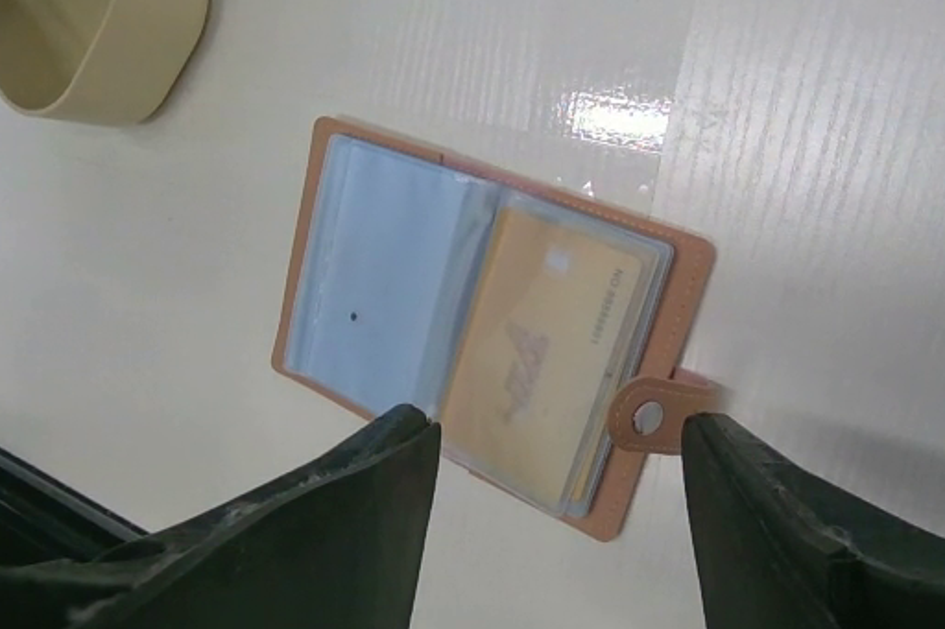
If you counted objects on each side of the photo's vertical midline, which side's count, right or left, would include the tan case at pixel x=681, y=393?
Right
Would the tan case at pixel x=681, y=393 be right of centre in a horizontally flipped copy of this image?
No
